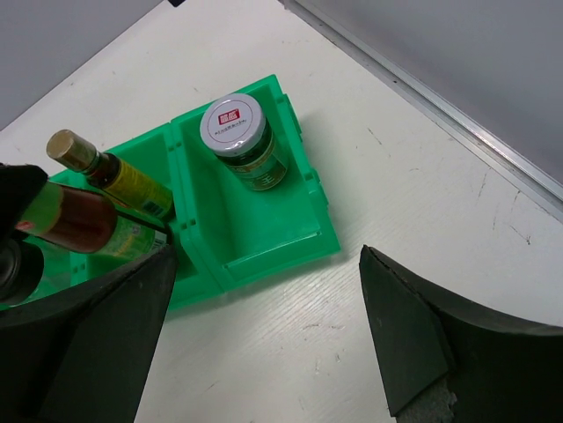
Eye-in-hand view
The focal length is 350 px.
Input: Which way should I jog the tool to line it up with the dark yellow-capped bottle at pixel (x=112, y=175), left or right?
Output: left
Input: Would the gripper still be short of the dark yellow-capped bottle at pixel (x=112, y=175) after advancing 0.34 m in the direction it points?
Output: no
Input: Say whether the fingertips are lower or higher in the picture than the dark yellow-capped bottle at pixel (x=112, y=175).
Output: lower
